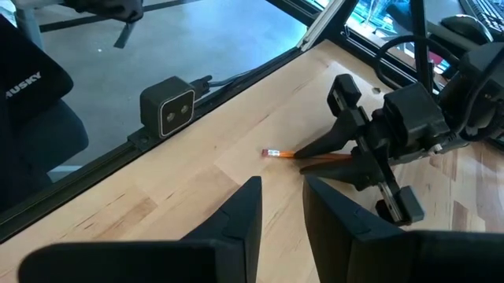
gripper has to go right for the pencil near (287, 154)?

yes

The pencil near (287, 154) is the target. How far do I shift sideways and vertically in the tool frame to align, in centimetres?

It's 2.5 centimetres to the right and 6.3 centimetres down in the gripper's frame.

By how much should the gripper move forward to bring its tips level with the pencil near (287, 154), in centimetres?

Something like 18.2 centimetres.

